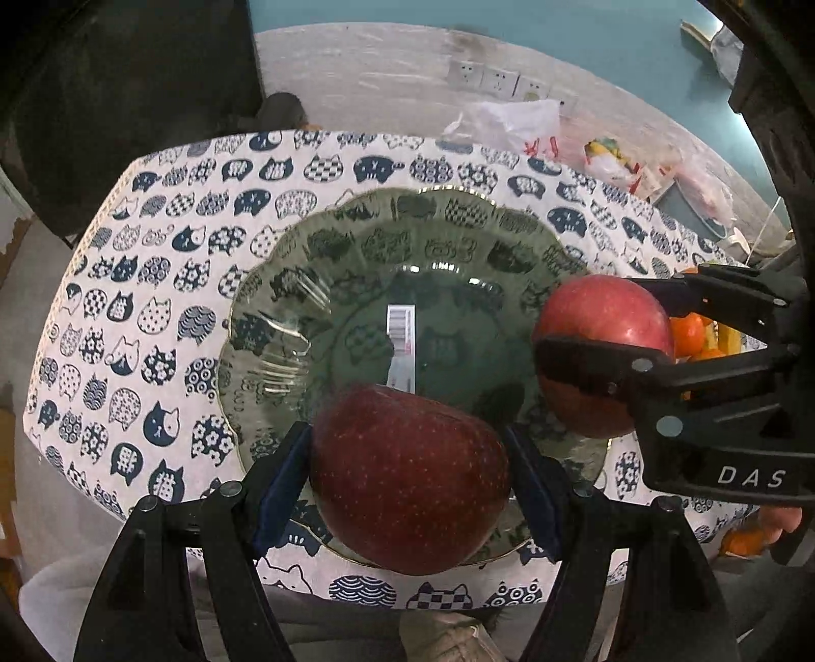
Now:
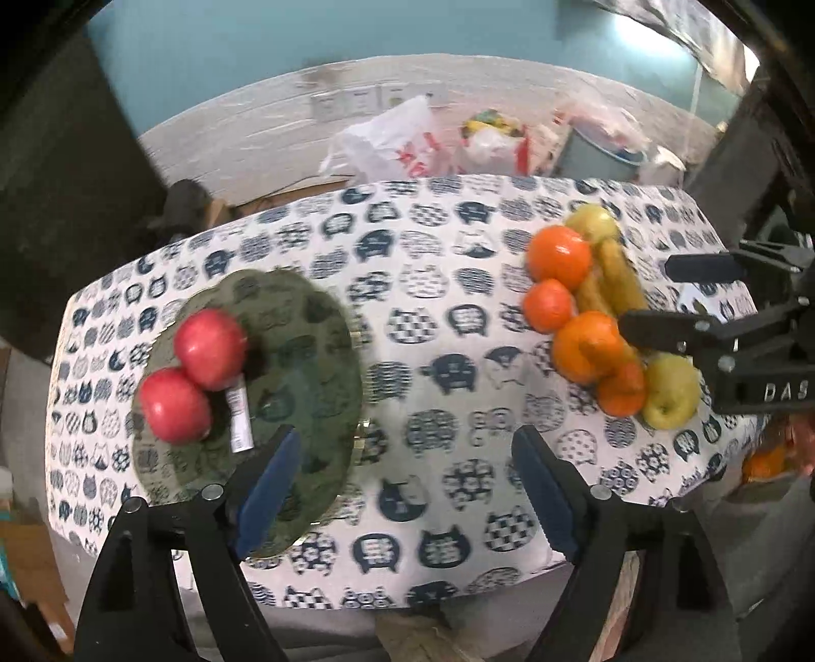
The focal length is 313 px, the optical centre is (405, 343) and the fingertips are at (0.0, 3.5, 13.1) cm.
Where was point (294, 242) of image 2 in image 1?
[480, 183]
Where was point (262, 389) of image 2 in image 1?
[424, 326]
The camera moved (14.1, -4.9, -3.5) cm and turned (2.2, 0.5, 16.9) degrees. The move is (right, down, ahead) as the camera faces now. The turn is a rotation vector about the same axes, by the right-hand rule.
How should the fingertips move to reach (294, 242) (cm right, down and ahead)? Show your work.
Same point in image 1: (480, 183)
Lens distortion: too large to triangulate
Estimated depth ≈ 31.0 cm
Right of the camera ≈ -12.0 cm
Down from the camera ≈ -10.9 cm
Offset = (right, down, depth) - fingertips = (-12.0, -10.9, 31.0) - (0.0, 3.5, 13.1) = (-12.0, -14.4, 17.9) cm
Between the fingers? no
